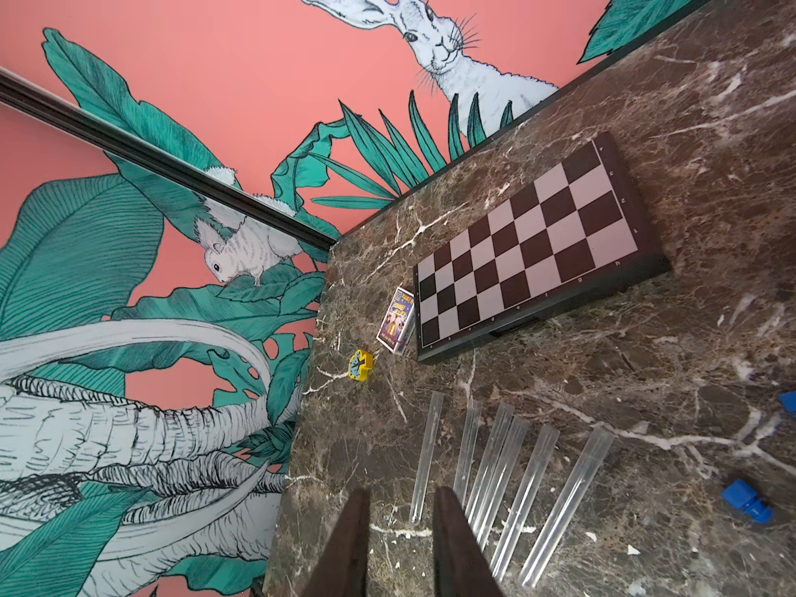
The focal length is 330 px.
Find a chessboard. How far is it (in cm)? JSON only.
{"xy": [564, 243], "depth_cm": 32.8}
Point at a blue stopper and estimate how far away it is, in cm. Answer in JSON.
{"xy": [740, 494], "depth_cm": 20.8}
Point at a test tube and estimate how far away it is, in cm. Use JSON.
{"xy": [435, 394], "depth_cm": 43.3}
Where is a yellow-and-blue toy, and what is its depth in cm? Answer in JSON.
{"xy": [362, 361], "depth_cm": 57.5}
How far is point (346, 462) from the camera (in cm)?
55.7
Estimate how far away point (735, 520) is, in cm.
21.5
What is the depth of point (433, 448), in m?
0.422
